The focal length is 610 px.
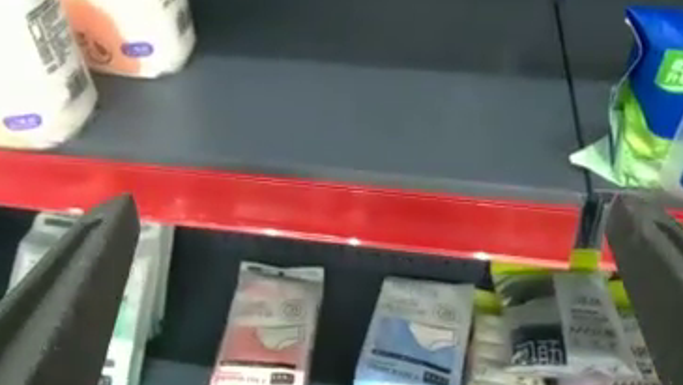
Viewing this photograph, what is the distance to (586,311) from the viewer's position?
70.9cm

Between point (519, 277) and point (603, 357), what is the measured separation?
0.525 ft

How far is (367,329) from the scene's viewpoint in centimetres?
79.5

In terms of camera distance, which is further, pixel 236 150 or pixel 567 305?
pixel 567 305

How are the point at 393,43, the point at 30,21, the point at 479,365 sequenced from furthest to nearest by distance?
the point at 479,365, the point at 393,43, the point at 30,21

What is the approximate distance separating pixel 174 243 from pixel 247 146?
0.525 metres

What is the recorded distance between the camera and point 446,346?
72.3cm

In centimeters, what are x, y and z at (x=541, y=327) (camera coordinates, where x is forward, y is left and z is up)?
(70.0, -22.6, -15.6)

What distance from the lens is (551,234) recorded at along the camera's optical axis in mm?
379

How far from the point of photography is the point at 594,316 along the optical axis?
0.703 meters

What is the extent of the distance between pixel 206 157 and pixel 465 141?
17.2cm

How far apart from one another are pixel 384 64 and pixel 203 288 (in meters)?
0.479

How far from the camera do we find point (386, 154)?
0.407 m

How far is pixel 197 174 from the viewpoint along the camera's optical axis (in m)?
0.405

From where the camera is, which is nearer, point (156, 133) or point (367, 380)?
point (156, 133)

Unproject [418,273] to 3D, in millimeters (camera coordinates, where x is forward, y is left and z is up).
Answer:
(846, -103, -114)

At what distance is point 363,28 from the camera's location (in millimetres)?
548

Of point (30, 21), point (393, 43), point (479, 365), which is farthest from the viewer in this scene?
point (479, 365)

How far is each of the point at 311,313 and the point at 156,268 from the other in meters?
0.204

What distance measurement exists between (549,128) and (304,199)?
0.581 feet

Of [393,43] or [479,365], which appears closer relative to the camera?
[393,43]

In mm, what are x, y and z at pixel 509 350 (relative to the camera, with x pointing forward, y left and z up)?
(708, -193, -184)

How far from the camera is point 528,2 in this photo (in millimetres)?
593
